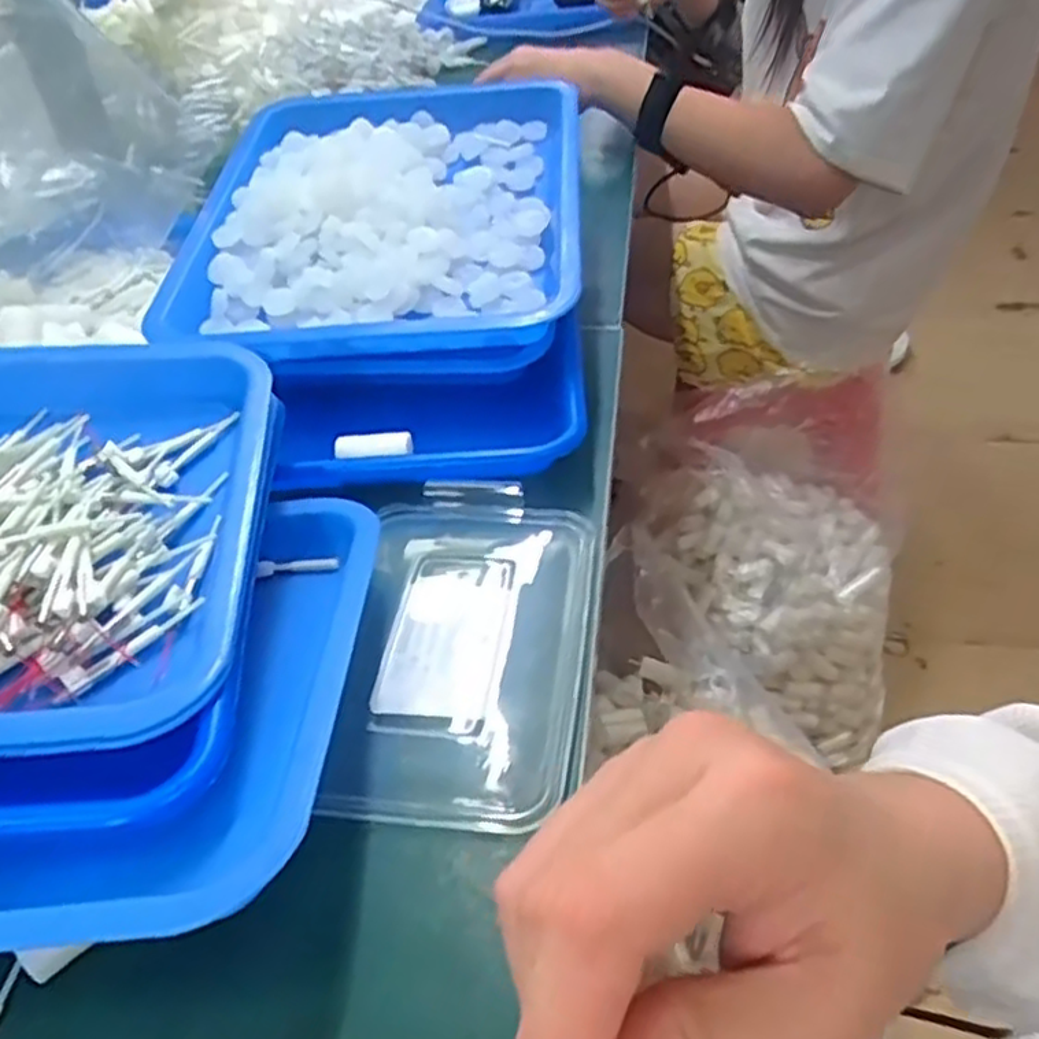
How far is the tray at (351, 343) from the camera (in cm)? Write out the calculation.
Opposite edges: (157, 291), (581, 291)
Actual size ≈ 29.8 cm
Size in the image = 581 - 157 = 424 px
Focal length ≈ 840 px
Depth = focal length · actual size / size in the image = 840 · 29.8 / 424 = 59.0 cm
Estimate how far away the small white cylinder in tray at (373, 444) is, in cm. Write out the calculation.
Opposite edges: (333, 448), (412, 442)
Actual size ≈ 4.4 cm
Size in the image = √((412 - 333)² + (448 - 442)²) = 79 px
Depth = focal length · actual size / size in the image = 840 · 4.4 / 79 = 46.8 cm
